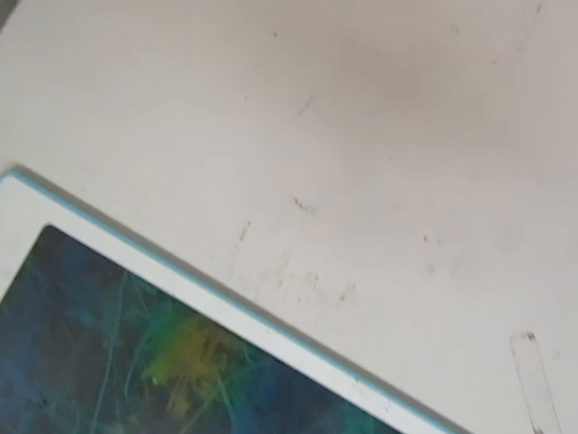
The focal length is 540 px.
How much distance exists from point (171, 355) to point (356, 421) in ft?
0.29

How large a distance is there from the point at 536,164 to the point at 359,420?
0.14 m

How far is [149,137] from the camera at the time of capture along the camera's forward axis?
10.25 inches

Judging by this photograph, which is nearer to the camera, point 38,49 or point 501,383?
point 501,383

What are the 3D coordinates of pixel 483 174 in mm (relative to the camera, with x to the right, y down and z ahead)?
(96, -20, 254)

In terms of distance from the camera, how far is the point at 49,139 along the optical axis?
26.2cm

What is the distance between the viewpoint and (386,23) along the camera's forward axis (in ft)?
0.86

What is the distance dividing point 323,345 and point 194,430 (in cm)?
6.6

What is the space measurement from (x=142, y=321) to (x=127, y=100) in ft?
0.32

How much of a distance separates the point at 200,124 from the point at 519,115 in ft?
0.52

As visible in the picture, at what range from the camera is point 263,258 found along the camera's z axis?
254mm

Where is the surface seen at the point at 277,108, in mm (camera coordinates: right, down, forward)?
(-5, -50, 259)

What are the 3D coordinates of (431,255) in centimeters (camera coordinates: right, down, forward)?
(6.9, 1.7, 25.2)

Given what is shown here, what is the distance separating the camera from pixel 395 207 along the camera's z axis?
0.25 m

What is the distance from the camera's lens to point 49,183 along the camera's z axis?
0.26m

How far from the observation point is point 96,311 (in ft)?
0.83

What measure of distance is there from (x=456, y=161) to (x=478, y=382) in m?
0.10

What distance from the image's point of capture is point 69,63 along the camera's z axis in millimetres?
265

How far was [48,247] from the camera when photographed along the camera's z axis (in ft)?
0.84
